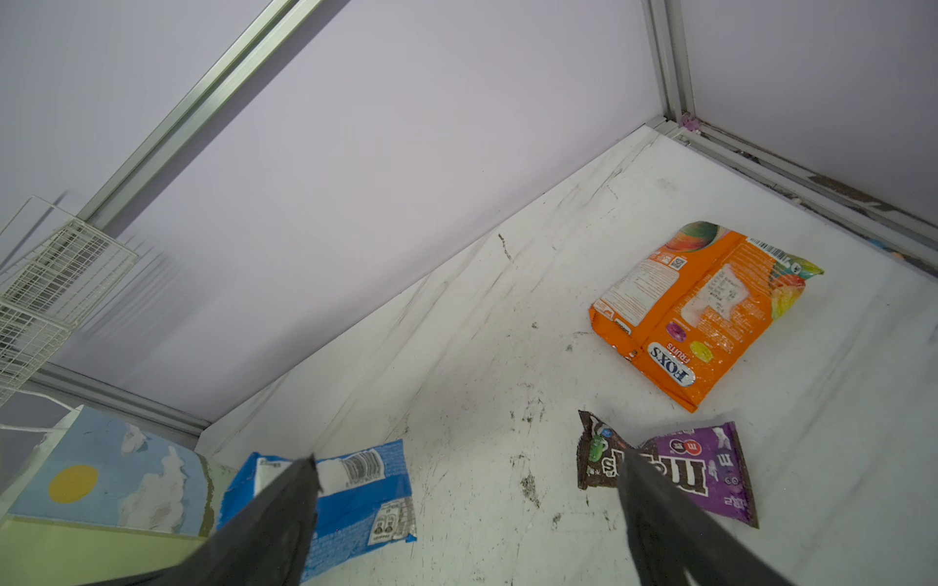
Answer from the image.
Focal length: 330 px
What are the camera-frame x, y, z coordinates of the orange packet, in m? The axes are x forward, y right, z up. (0.291, 0.202, -0.020)
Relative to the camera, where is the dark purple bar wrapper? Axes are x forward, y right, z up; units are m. (0.242, 0.173, -0.120)
